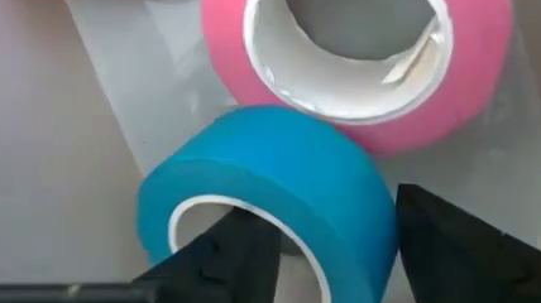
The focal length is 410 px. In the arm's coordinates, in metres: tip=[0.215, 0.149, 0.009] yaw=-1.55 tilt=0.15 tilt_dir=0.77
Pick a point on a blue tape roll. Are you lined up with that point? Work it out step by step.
Blue tape roll: at (271, 158)
Going straight down, the gripper lands at: (335, 195)
Offset right in the picture ≈ -0.013 m
Offset up in the picture ≈ 0.019 m
Picture right, in the arm's axes = (cos(yaw), sin(yaw)) = (cos(-1.55), sin(-1.55)) = (0.021, -1.000)
Picture up, in the arm's axes = (-sin(yaw), cos(yaw)) = (1.000, 0.021)
Move = offset right * picture right + offset up * picture up = -0.013 * (0.021, -1.000) + 0.019 * (1.000, 0.021) = (0.019, 0.013) m
Goal = tip + move = (0.215, 0.149) + (0.019, 0.013) = (0.234, 0.162) m
Length of the move = sqrt(0.019^2 + 0.013^2) = 0.023 m
Lined up (within 0.02 m)? 0.023 >= 0.02, so no
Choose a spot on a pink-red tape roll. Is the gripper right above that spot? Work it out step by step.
Pink-red tape roll: at (400, 100)
Going straight down, the gripper lands at: (335, 195)
Offset right in the picture ≈ 0.014 m
Offset up in the picture ≈ 0.029 m
Picture right, in the arm's axes = (cos(yaw), sin(yaw)) = (cos(-1.55), sin(-1.55)) = (0.021, -1.000)
Picture up, in the arm's axes = (-sin(yaw), cos(yaw)) = (1.000, 0.021)
Move = offset right * picture right + offset up * picture up = 0.014 * (0.021, -1.000) + 0.029 * (1.000, 0.021) = (0.029, -0.013) m
Goal = tip + move = (0.215, 0.149) + (0.029, -0.013) = (0.244, 0.136) m
Length of the move = sqrt(0.029^2 + (-0.013)^2) = 0.032 m
Lined up (within 0.02 m)? 0.032 >= 0.02, so no
